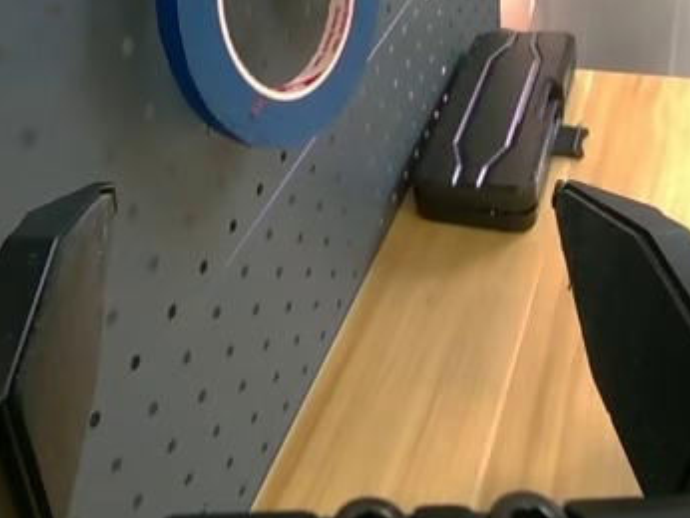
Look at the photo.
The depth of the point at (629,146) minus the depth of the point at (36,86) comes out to four hundred ten millimetres.
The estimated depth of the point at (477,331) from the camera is four hundred eighty-three millimetres.
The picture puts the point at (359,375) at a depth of four hundred sixty-four millimetres.
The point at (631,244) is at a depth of one hundred eight millimetres.
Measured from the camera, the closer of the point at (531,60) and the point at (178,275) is the point at (178,275).
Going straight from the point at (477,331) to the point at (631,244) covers three hundred eighty millimetres.
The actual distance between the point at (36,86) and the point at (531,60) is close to five hundred twenty-two millimetres.
